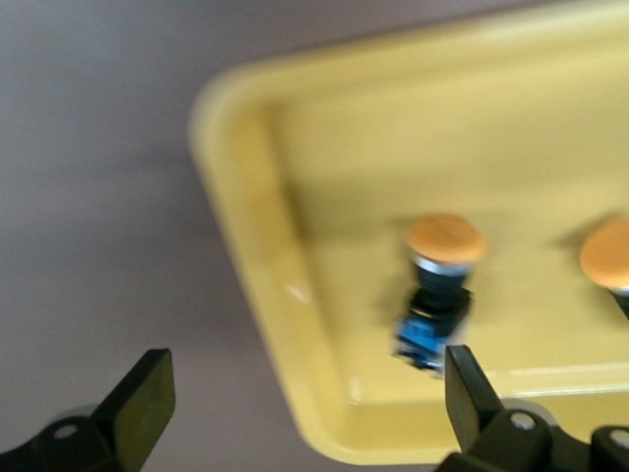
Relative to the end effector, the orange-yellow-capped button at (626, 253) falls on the right.
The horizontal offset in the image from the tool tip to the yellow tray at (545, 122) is 0.113 m to the right.
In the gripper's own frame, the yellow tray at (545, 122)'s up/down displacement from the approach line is 0.084 m up.
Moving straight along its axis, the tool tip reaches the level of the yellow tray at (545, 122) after 0.072 m.
